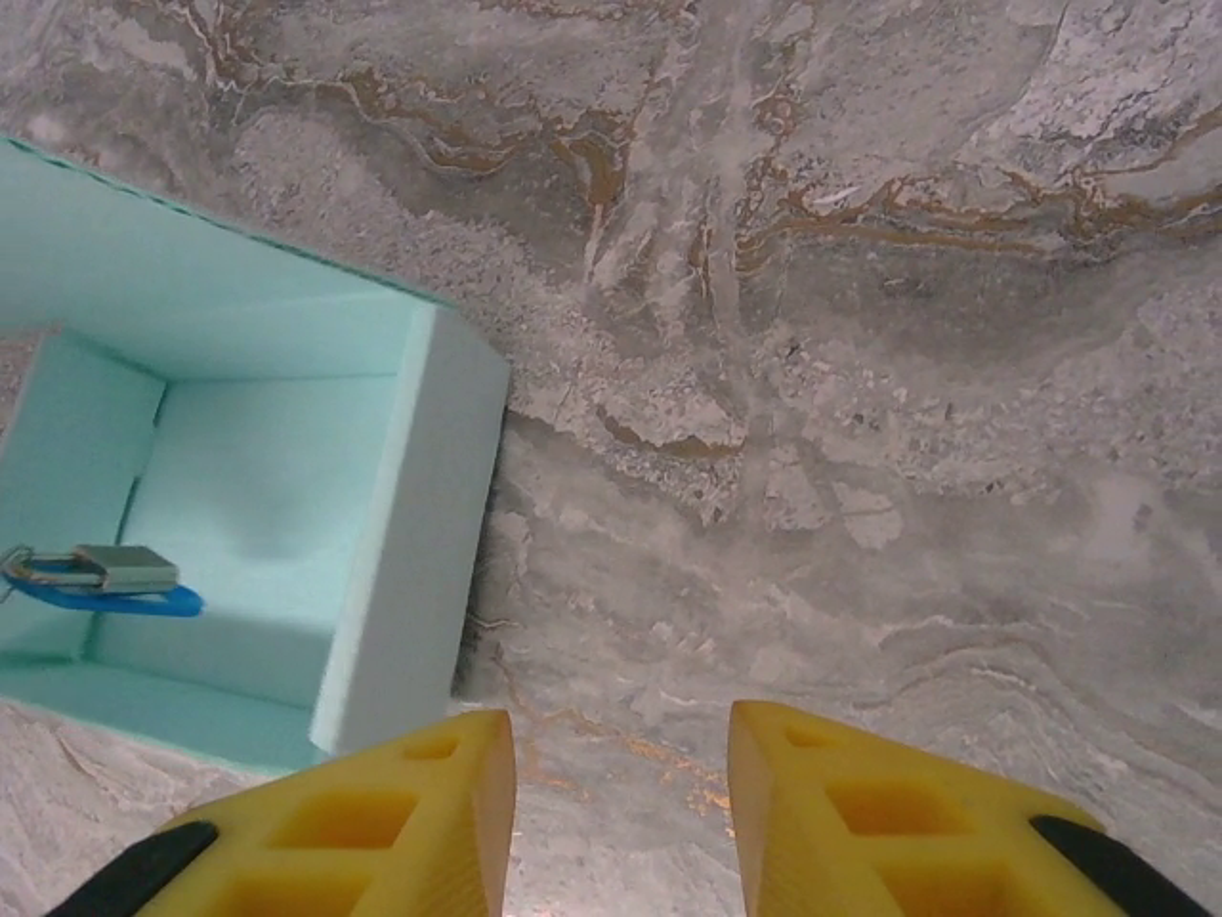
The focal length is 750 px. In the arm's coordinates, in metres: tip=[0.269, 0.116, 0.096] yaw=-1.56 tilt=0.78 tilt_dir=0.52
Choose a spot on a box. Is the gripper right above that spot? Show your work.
Box: pixel (252, 409)
Going straight down, the gripper lands at: (780, 688)
Offset right in the image ~ -0.169 m
Offset up in the image ~ 0.087 m
Image right, in the arm's axes = (cos(yaw), sin(yaw)) = (cos(-1.56), sin(-1.56)) = (0.011, -1.000)
Image up, in the arm's axes = (-sin(yaw), cos(yaw)) = (1.000, 0.011)
Move = offset right * image right + offset up * image up = -0.169 * (0.011, -1.000) + 0.087 * (1.000, 0.011) = (0.085, 0.170) m
Target = tip + move = (0.269, 0.116) + (0.085, 0.170) = (0.354, 0.286) m
Distance to move = sqrt(0.085**2 + 0.170**2) = 0.190 m
Lined up (within 0.02 m)? 0.190 >= 0.02, so no
